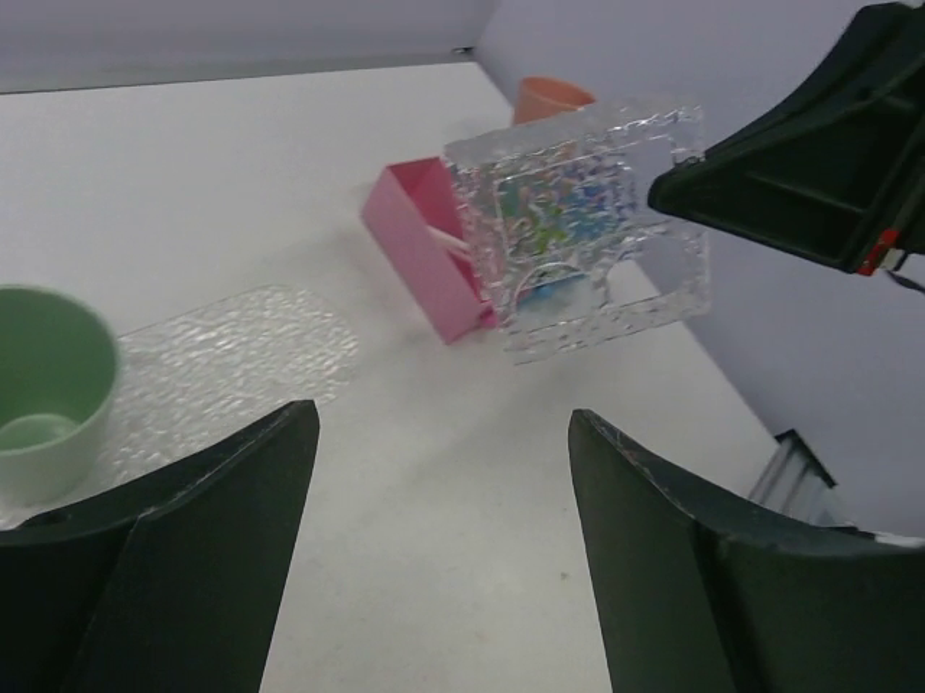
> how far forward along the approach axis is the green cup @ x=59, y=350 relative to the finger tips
11.2 centimetres
